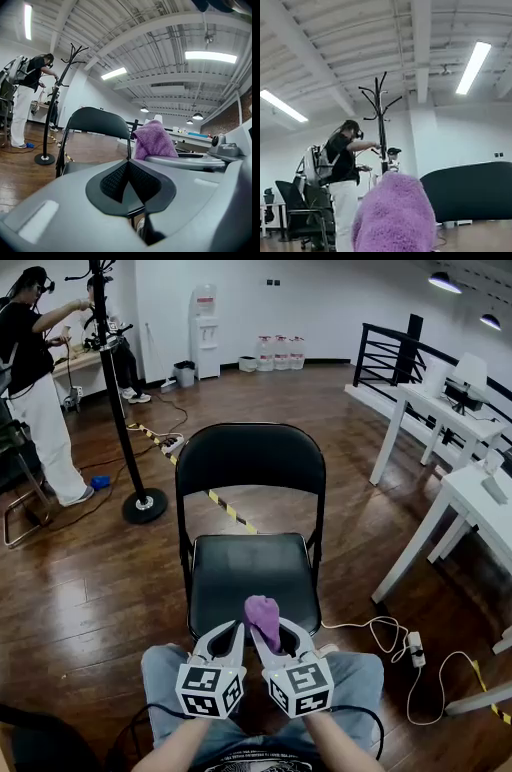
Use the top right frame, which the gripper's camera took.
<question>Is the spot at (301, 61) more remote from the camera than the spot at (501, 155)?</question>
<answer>no</answer>
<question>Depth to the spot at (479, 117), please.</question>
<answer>3.46 metres</answer>
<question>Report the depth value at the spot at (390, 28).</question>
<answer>2.32 metres</answer>
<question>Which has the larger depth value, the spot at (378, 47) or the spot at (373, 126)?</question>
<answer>the spot at (373, 126)</answer>
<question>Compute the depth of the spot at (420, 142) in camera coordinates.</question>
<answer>3.35 metres</answer>
